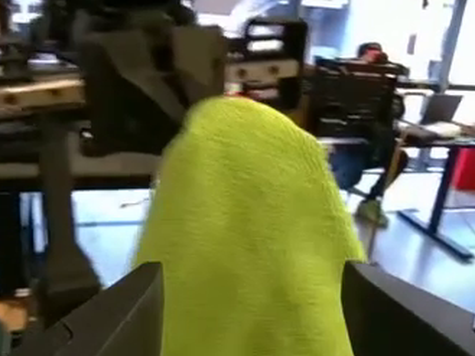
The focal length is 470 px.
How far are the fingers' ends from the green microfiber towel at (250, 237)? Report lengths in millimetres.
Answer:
64 millimetres from the fingertips.
